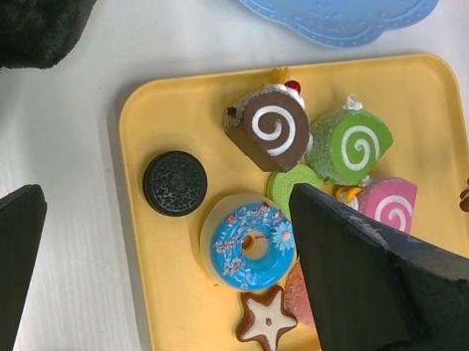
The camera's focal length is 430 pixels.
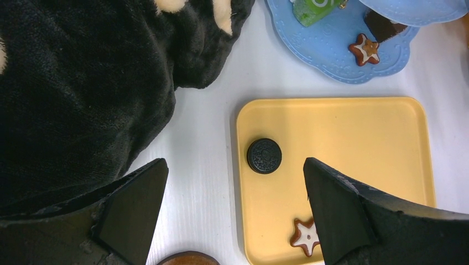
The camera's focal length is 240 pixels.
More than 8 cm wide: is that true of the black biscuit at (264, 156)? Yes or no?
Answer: No
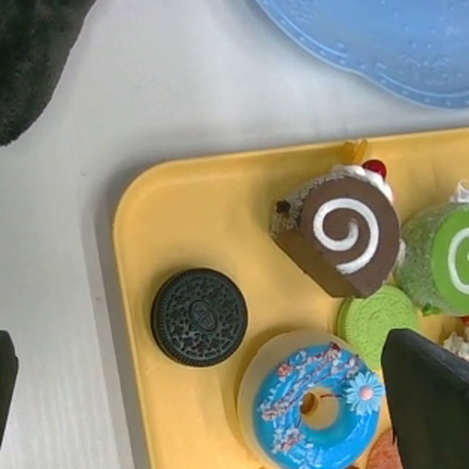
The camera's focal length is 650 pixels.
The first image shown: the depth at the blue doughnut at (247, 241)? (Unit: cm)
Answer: 30.3 cm
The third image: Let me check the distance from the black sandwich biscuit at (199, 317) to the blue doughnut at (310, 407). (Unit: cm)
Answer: 7.1 cm
